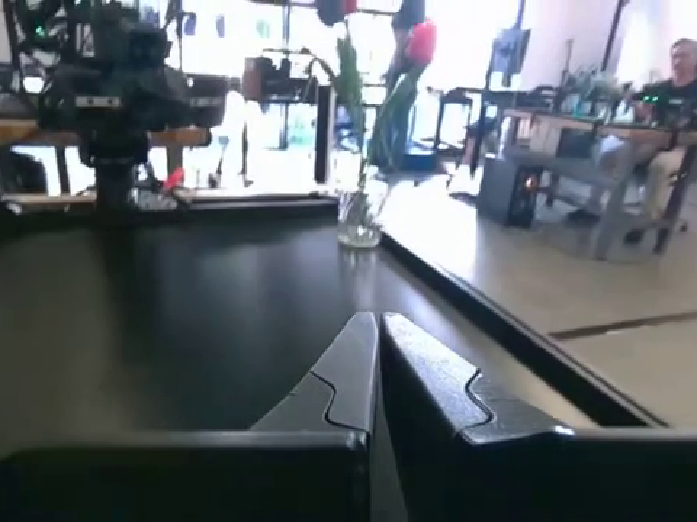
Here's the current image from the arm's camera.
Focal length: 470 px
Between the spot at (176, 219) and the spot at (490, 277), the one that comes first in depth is the spot at (176, 219).
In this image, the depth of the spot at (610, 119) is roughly 124.2 in.
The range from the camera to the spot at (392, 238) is 26.5 in.
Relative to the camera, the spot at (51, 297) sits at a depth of 18.7 in.
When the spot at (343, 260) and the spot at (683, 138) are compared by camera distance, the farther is the spot at (683, 138).
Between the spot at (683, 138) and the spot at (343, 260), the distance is 130.7 in.
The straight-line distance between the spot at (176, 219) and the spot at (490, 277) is 92.1 in.
